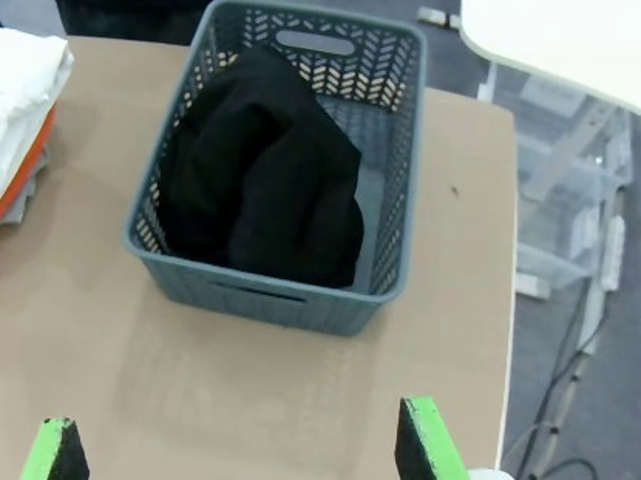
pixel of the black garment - (261, 187)
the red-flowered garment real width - Not in frame.
